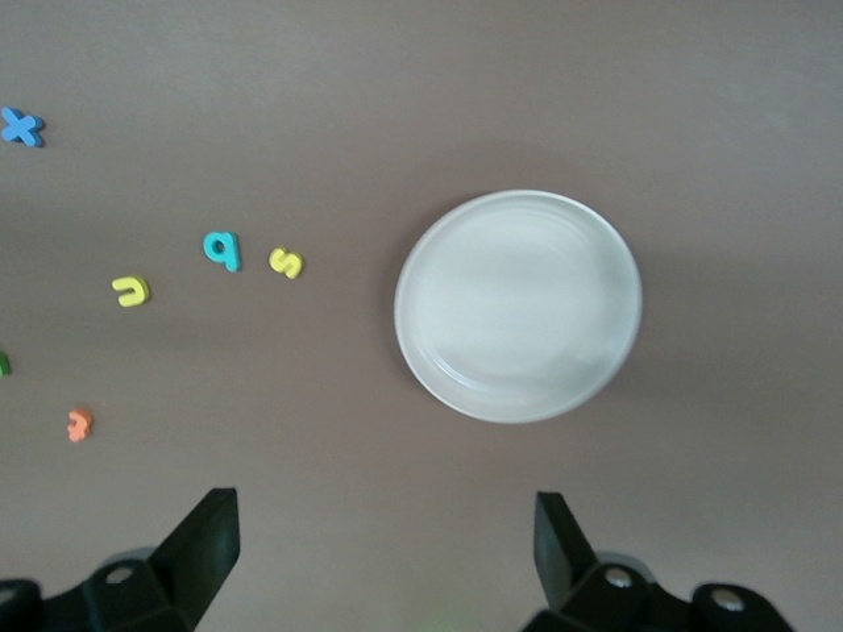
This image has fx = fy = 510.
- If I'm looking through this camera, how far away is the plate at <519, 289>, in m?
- It's roughly 0.428 m from the lens.
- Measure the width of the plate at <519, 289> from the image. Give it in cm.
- I'd say 19.9 cm.
